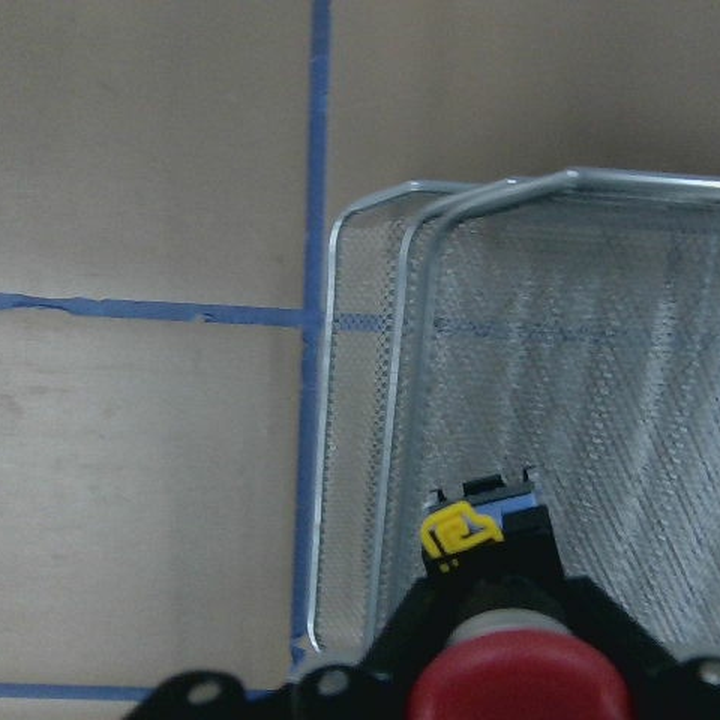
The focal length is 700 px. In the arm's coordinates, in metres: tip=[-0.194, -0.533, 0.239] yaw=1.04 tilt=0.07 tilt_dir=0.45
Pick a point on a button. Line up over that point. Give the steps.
Button: at (515, 680)
Where the gripper would land: (501, 611)
Offset right in the picture ~ -0.002 m
Offset up in the picture ~ 0.008 m (as if seen from straight overhead; perspective puts the point's pixel below the landing spot)
Picture right, in the arm's axes = (cos(yaw), sin(yaw)) = (cos(1.04), sin(1.04)) = (0.506, 0.862)
Picture up, in the arm's axes = (-sin(yaw), cos(yaw)) = (-0.862, 0.506)
Move = offset right * picture right + offset up * picture up = -0.002 * (0.506, 0.862) + 0.008 * (-0.862, 0.506) = (-0.008, 0.002) m
Goal = tip + move = (-0.194, -0.533) + (-0.008, 0.002) = (-0.202, -0.531) m
Distance to move = sqrt((-0.008)**2 + 0.002**2) = 0.008 m
Lined up to begin with (within 0.02 m)? 0.008 < 0.02, so yes
